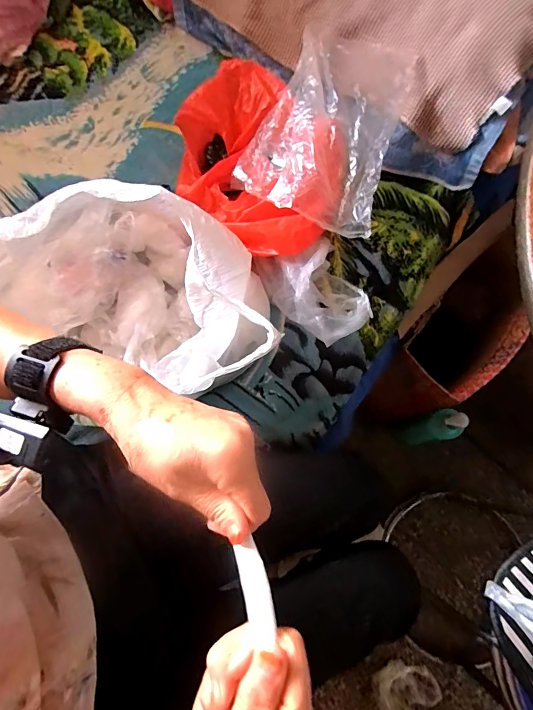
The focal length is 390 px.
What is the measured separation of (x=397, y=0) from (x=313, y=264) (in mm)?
417

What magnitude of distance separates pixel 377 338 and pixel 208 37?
2.029ft

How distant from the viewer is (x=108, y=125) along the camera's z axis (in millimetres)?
681

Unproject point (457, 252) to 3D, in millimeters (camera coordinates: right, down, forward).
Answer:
(325, -175, 658)

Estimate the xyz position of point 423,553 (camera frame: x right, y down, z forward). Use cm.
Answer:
(38.3, 48.5, 94.4)

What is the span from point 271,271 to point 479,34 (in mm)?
439

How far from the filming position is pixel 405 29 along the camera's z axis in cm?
57.1

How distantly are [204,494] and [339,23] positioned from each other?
68.9 cm

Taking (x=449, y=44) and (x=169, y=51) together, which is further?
(x=169, y=51)

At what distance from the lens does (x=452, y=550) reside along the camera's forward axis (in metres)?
0.939

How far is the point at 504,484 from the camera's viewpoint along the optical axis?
0.929 m

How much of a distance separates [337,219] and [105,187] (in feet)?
0.970

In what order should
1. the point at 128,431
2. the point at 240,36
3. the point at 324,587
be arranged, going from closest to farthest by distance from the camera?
the point at 128,431
the point at 324,587
the point at 240,36

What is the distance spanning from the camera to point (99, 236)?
0.527 meters

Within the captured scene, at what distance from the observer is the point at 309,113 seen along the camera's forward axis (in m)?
0.535

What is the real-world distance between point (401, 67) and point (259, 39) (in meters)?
0.246

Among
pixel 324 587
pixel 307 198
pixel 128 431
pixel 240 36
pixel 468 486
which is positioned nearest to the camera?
pixel 128 431

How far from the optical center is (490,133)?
56.5 cm

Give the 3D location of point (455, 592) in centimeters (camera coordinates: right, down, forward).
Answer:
(44.9, 56.3, 91.8)

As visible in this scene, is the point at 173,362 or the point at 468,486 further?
the point at 468,486

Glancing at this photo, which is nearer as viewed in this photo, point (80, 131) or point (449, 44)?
point (449, 44)

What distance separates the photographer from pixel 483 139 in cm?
57.2

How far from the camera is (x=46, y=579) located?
341 mm
